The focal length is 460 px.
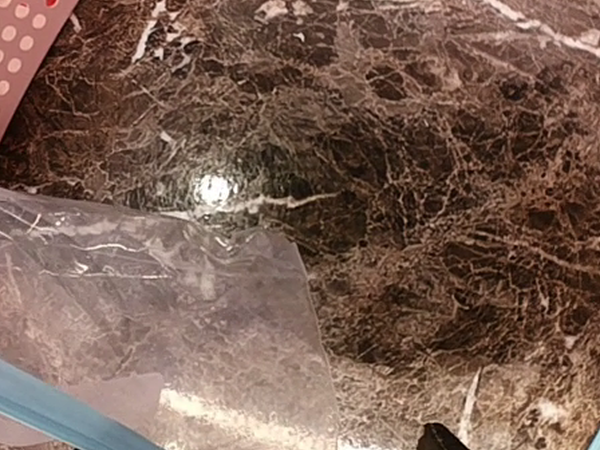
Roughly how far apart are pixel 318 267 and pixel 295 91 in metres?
0.08

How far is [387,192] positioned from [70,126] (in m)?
0.18

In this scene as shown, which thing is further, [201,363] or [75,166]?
[75,166]

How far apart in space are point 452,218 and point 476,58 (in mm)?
73

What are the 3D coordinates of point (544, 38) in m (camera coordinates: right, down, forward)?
(0.113, -0.085, 0.179)

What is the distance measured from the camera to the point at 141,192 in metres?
0.22

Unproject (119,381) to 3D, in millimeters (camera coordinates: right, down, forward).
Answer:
(-89, 78, 207)

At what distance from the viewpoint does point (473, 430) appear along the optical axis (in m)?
0.17

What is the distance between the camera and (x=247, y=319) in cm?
19.8

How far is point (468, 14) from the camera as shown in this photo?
18.8cm

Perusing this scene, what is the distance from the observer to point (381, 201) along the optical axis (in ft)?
0.62

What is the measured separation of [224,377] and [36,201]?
0.15 metres

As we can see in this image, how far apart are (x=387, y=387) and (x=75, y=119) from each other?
0.21 m

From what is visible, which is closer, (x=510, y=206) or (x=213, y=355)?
(x=510, y=206)

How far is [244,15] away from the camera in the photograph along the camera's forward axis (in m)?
0.21

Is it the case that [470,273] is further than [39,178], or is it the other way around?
[39,178]

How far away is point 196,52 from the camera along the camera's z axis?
0.22 meters

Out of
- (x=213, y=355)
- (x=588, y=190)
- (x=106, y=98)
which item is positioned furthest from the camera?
(x=106, y=98)

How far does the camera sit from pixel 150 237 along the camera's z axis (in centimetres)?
21.3

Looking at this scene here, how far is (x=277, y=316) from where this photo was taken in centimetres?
19.5

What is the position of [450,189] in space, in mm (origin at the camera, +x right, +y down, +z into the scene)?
(63, -15, 184)

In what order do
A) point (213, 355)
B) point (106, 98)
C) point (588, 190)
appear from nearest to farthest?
point (588, 190) < point (213, 355) < point (106, 98)

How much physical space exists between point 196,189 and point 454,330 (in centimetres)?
13.1
